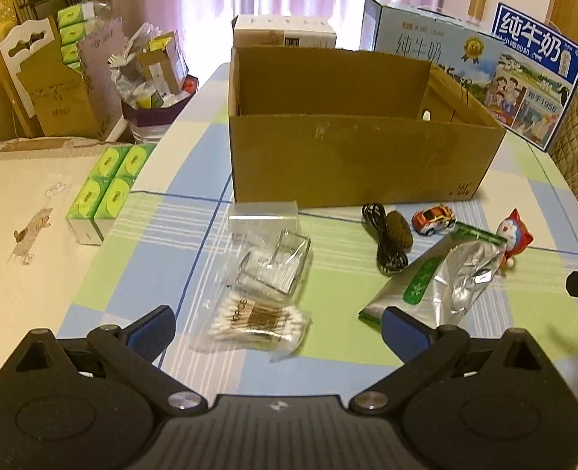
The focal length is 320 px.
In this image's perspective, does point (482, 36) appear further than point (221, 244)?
Yes

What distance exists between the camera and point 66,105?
0.828 metres

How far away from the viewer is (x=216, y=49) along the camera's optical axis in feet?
4.461

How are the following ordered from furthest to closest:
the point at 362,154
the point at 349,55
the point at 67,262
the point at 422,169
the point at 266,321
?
the point at 67,262 → the point at 349,55 → the point at 422,169 → the point at 362,154 → the point at 266,321

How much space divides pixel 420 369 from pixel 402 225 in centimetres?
28.7

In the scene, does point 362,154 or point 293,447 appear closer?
point 293,447

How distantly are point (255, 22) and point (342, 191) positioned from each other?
376mm

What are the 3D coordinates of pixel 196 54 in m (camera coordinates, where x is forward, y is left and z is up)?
(1.375, 0.461, 0.908)

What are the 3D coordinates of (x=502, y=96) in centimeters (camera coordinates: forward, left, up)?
(54.5, -48.0, 30.5)

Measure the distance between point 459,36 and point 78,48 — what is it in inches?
40.45

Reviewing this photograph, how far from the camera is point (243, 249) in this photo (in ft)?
1.085

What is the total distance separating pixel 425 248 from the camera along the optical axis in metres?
0.353

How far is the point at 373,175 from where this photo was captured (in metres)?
0.345

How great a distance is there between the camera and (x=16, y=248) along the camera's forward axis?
23.96 inches

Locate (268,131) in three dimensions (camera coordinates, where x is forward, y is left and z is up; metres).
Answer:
(0.285, 0.019, 0.096)

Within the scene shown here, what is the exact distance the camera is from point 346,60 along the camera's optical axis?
431mm

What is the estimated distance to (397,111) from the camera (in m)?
0.515

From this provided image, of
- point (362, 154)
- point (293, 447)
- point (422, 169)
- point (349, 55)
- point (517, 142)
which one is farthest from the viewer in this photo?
point (517, 142)

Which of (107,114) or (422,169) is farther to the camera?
(107,114)

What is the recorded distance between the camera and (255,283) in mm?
288

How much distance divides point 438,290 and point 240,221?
0.208 m

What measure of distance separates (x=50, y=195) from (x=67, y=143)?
27.1 centimetres

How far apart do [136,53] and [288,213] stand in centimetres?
93.5
